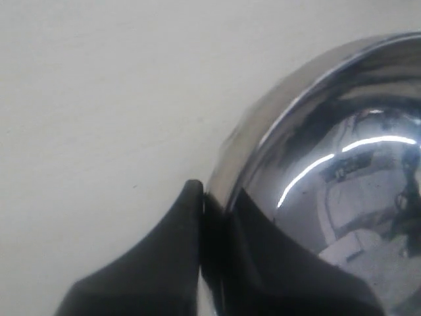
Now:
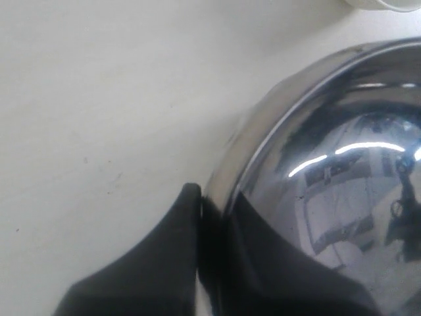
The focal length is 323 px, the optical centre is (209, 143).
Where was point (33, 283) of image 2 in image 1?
hidden
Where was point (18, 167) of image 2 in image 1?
[131, 129]
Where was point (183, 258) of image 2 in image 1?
on the gripper
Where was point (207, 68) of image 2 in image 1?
[324, 23]
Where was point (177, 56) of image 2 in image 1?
[290, 10]
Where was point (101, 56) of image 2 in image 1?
[210, 13]
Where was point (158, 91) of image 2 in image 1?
[268, 51]
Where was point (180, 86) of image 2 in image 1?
[292, 45]
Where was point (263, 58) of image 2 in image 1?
[392, 10]
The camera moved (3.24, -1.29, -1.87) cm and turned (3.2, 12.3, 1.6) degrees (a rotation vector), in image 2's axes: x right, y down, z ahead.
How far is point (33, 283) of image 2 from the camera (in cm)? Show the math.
Same point in image 1: hidden, so can't triangulate
Depth by eye ~ 23.5 cm
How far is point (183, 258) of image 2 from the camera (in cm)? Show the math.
Same point in image 1: it moves with the camera, so can't triangulate
Depth by eye ~ 8.2 cm
